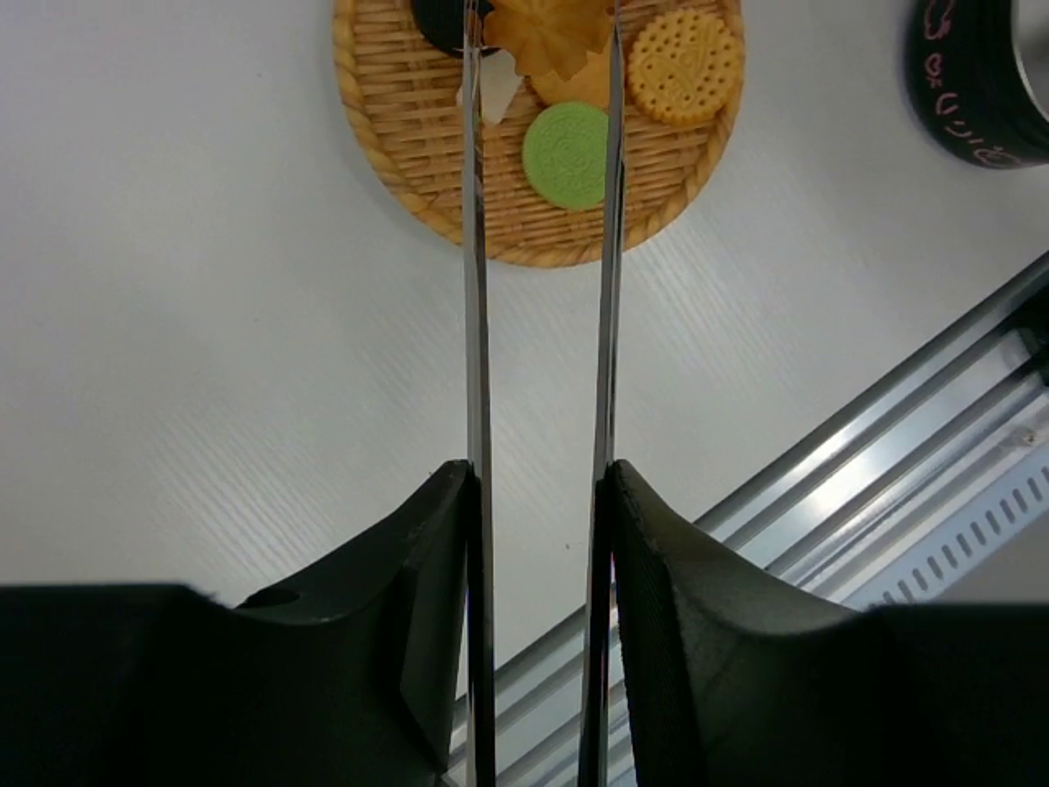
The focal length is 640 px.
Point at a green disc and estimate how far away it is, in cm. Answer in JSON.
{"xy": [567, 153], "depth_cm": 27.8}
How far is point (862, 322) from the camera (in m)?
0.340
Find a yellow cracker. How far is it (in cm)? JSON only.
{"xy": [684, 66], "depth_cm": 27.5}
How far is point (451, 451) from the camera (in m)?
0.318
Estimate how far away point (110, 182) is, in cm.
27.2
